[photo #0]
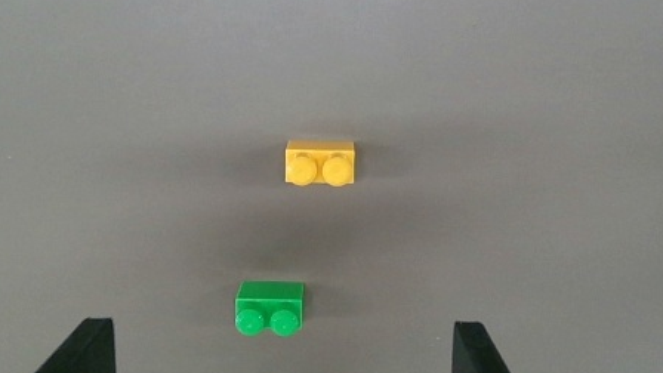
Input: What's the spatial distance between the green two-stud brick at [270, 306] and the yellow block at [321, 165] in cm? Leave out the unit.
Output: 14.5
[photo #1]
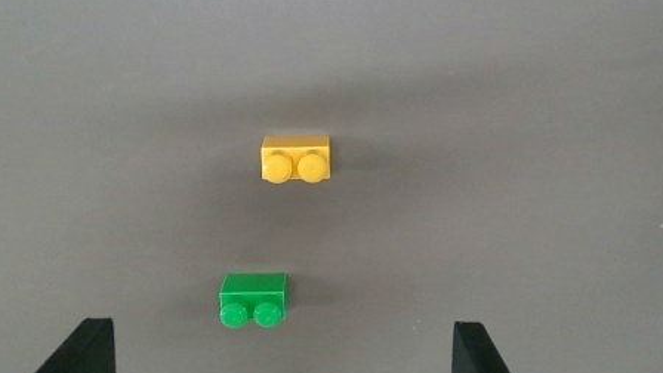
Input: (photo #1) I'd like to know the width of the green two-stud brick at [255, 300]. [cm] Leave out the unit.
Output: 4.6
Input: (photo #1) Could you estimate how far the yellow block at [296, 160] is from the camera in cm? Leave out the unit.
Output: 51.7
